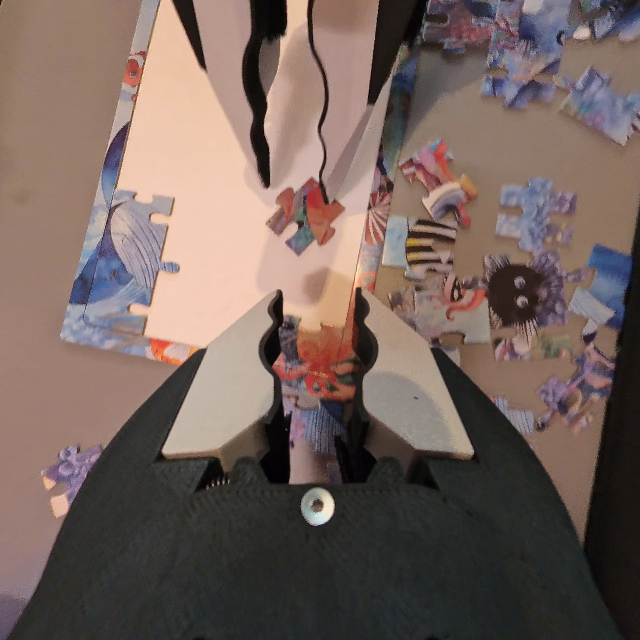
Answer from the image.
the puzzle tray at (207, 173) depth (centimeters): 19.7
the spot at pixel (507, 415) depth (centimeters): 17.1
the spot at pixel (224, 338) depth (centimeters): 9.7
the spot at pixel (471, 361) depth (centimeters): 17.5
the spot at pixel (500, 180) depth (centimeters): 18.1
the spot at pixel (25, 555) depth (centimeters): 18.8
